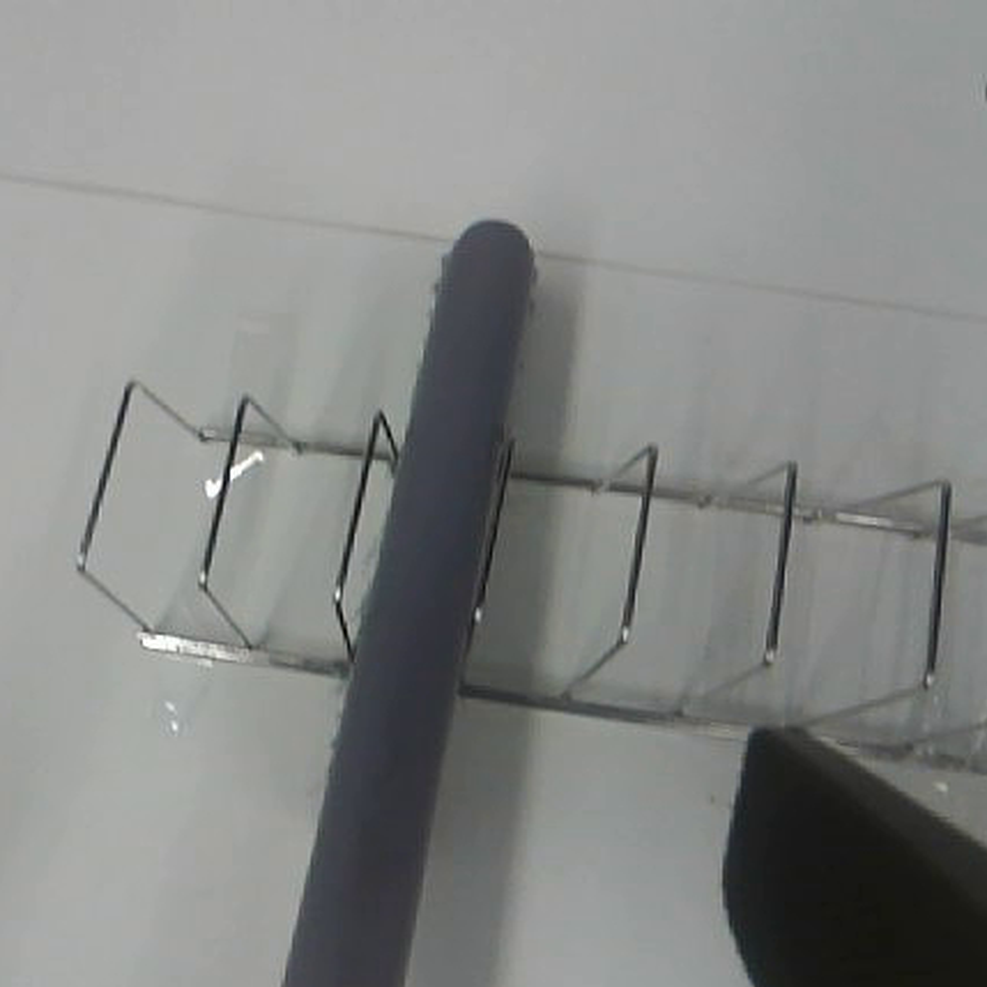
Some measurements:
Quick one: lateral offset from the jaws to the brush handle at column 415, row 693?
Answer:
right 0.024 metres
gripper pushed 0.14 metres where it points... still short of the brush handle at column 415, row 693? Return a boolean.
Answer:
true
